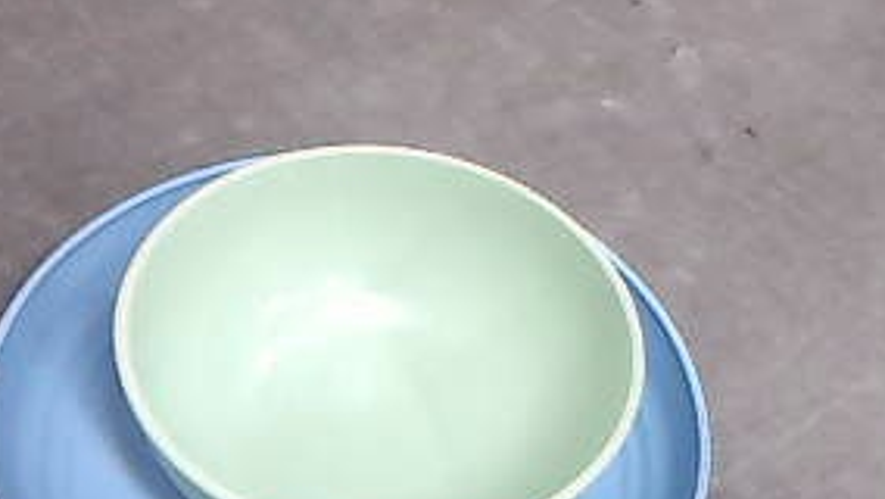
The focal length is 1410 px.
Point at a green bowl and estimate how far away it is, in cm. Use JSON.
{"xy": [381, 363], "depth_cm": 43.2}
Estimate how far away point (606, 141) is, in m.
0.52
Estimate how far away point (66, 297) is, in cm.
40.8
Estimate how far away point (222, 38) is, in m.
0.52
